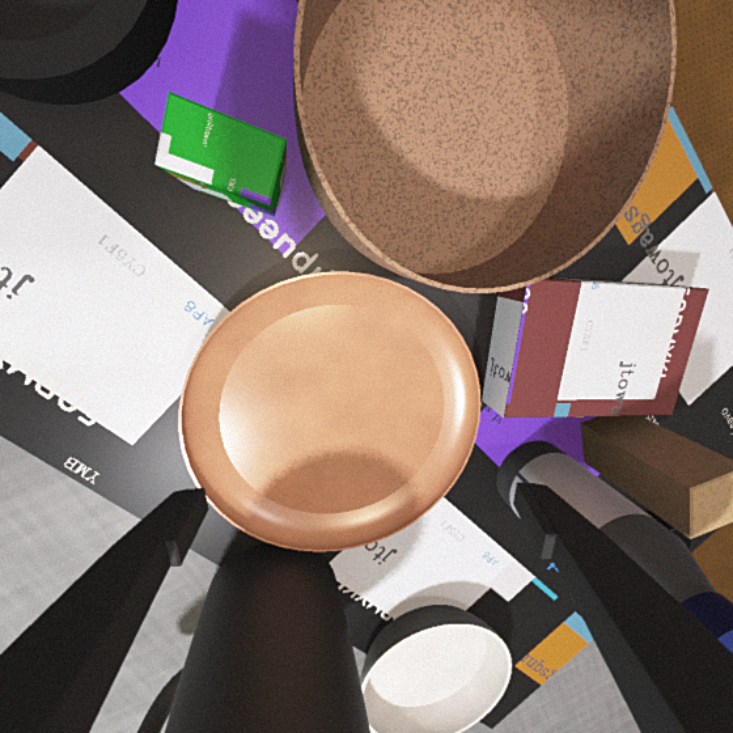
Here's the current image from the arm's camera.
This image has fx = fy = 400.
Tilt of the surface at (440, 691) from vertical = 89 deg
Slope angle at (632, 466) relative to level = 90 deg
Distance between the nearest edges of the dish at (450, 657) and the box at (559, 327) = 13 centimeters
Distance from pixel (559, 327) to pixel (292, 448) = 14 centimeters
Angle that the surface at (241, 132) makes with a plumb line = 90 deg
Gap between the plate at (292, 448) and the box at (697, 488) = 7 centimeters
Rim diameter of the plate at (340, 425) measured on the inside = 14 centimeters
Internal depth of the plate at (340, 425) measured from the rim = 1 centimeter
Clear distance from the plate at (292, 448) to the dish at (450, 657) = 6 centimeters
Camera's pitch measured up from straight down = 20 deg
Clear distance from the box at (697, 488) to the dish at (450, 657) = 11 centimeters
